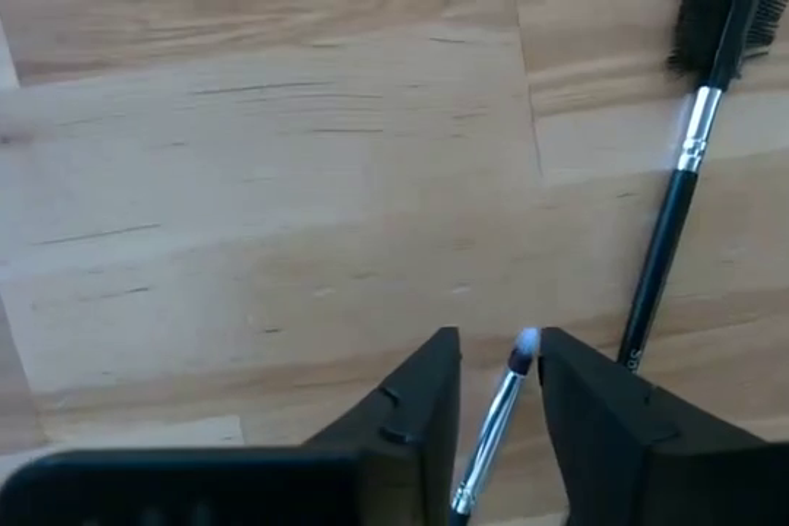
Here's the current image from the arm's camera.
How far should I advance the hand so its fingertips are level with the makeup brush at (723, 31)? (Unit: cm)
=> Approx. 2.9 centimeters.
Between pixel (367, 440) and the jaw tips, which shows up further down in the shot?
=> Pixel (367, 440) is further down in the shot.
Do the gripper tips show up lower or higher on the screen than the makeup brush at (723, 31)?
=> The gripper tips are lower in the frame.
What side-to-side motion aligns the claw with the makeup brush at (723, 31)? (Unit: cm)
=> 5.2 centimeters right, more or less.
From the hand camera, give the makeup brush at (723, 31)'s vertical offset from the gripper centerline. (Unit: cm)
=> Jog 6.8 centimeters up.
